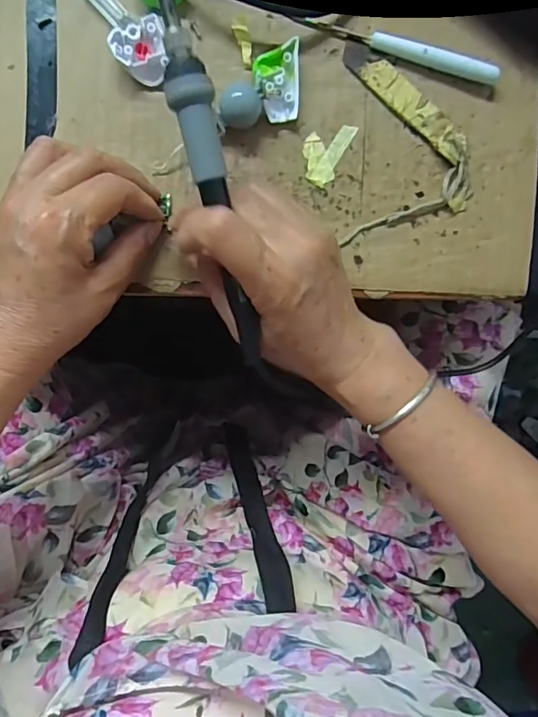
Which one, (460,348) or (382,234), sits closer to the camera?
(382,234)

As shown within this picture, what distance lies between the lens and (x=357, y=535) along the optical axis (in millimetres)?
403

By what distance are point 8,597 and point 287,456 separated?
0.788 feet

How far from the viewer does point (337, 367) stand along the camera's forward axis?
0.934 feet

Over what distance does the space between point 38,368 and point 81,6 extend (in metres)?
0.217

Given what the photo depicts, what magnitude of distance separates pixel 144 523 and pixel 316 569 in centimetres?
13.1

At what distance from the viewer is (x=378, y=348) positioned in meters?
0.293

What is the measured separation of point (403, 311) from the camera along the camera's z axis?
416 millimetres

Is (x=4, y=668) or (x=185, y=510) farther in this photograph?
(x=185, y=510)

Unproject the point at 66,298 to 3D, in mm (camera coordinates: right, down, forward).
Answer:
(-101, -30, 256)

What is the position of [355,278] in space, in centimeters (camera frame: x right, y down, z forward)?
(5.5, -5.1, 32.3)

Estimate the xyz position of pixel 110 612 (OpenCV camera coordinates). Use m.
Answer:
(-0.098, 0.157, 0.315)

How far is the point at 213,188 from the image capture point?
24.8 centimetres

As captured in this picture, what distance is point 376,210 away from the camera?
0.323m

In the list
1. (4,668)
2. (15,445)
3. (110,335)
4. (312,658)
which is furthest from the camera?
(110,335)

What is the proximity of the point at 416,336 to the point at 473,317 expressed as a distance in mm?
44

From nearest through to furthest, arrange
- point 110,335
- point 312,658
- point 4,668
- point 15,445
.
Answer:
point 312,658, point 4,668, point 15,445, point 110,335

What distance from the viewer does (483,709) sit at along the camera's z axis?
0.227 m

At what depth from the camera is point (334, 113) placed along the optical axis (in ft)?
1.047

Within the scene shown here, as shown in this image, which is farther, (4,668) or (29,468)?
(29,468)

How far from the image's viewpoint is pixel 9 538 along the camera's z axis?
0.355 metres

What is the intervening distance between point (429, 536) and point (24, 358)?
30.7cm

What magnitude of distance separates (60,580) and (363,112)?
361 millimetres
